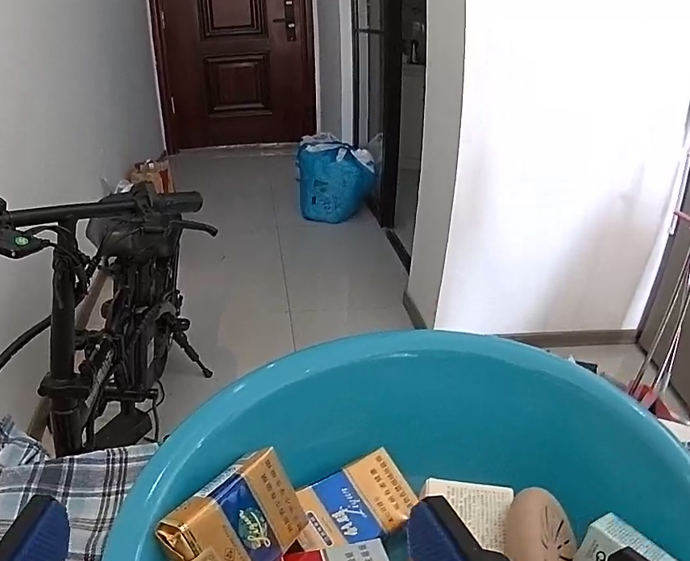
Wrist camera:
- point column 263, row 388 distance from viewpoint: 0.3 metres.
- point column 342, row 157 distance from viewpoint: 2.5 metres.
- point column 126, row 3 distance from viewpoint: 2.6 metres.
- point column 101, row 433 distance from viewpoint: 1.1 metres.
